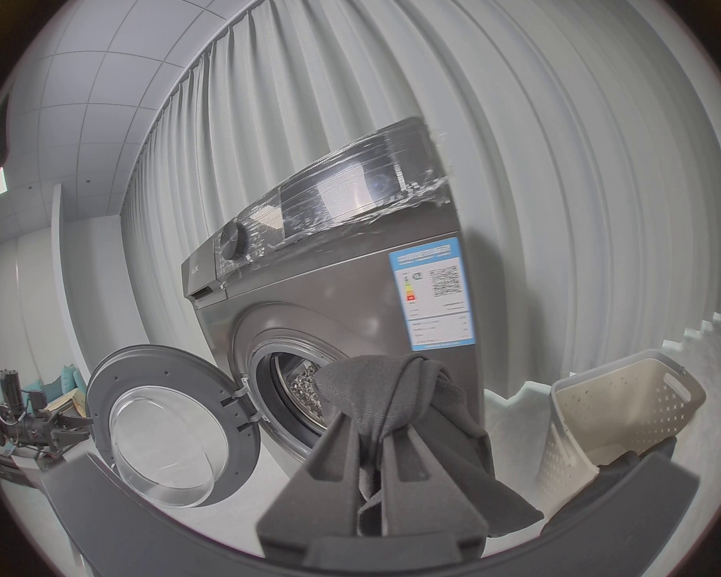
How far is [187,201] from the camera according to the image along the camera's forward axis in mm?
1152

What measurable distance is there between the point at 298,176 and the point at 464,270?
0.219 metres

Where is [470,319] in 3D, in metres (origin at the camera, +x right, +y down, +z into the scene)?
(0.111, 0.031, 0.190)

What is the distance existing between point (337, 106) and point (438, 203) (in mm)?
814

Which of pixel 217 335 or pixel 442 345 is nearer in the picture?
pixel 442 345

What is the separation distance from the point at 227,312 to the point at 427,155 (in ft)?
1.360

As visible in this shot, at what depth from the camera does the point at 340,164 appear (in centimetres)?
20.4

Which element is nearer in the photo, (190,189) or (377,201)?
(377,201)

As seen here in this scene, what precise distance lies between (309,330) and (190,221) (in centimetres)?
151.8

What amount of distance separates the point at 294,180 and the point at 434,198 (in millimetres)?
171

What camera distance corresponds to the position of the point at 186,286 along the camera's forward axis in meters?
0.414

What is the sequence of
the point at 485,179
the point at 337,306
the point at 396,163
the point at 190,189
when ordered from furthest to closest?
the point at 190,189
the point at 485,179
the point at 337,306
the point at 396,163

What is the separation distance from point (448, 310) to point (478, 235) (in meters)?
0.595

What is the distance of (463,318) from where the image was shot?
0.193 metres

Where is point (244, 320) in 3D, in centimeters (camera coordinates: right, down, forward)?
(-22.1, 6.0, 36.1)

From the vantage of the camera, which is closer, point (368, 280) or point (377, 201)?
point (377, 201)

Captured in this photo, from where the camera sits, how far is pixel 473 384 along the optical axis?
203 millimetres

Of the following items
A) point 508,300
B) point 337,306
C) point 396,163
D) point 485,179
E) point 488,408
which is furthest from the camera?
point 488,408

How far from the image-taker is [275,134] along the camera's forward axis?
32.65 inches

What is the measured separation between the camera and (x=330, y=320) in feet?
0.868

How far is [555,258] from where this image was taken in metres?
0.541

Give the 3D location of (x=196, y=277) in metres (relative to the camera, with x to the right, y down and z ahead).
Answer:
(-0.356, -0.027, 0.378)

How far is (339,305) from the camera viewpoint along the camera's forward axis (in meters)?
0.248
